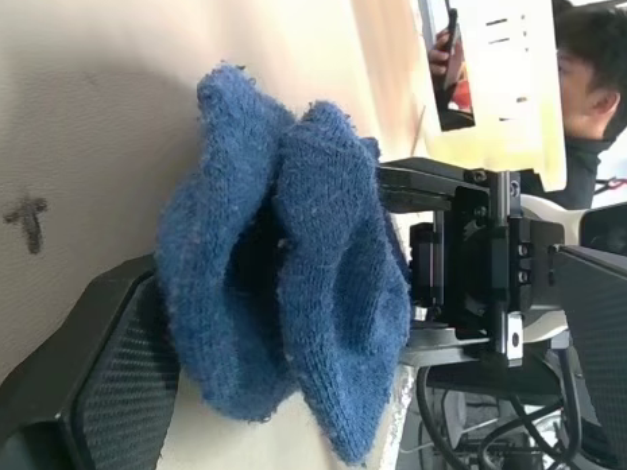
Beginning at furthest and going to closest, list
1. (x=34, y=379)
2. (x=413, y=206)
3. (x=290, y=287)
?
(x=413, y=206) → (x=290, y=287) → (x=34, y=379)

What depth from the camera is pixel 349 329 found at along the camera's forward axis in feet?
0.323

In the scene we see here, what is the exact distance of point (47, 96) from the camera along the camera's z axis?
8.4 cm

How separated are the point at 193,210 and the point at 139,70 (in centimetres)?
4.2

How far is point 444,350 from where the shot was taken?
0.195 metres

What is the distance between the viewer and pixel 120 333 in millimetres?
68

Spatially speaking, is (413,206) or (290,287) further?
(413,206)

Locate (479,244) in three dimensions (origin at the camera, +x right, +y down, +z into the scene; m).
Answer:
(0.063, 0.004, 0.199)

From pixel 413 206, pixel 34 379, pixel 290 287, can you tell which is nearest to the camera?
pixel 34 379

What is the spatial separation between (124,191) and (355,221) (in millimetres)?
41

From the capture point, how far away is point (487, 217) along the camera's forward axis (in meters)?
0.199

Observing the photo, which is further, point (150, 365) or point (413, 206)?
point (413, 206)

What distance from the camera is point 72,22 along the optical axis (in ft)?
0.296

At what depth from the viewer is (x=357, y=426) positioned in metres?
0.097

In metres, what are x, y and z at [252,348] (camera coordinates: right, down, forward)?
(-0.010, 0.019, 0.089)

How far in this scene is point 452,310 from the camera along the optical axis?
206 millimetres

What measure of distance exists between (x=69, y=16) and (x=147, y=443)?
0.071 meters

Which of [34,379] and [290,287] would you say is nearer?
[34,379]

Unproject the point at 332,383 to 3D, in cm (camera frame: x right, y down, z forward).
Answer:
(0.3, 2.5, 9.0)

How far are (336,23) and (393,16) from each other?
168 mm

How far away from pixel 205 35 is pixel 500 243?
12.7cm

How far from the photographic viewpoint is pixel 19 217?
3.00 inches
